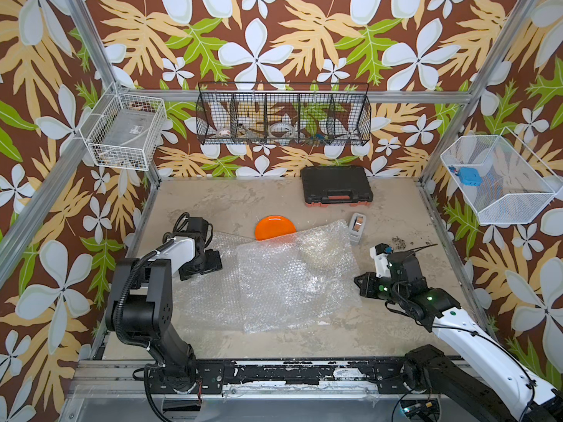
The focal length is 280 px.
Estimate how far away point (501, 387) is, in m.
0.452
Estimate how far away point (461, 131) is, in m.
1.037
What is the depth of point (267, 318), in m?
0.831
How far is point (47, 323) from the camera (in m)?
0.670
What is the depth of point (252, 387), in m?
0.743
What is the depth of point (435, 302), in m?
0.578
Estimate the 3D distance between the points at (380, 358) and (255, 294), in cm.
40.2
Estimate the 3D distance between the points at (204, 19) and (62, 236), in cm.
69.2
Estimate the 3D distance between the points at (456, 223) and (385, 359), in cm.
58.3
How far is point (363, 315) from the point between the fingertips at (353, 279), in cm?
12.7
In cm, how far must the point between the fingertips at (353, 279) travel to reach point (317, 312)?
14.5
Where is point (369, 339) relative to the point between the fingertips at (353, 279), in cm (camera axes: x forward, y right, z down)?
-0.9, 4.5, 17.4
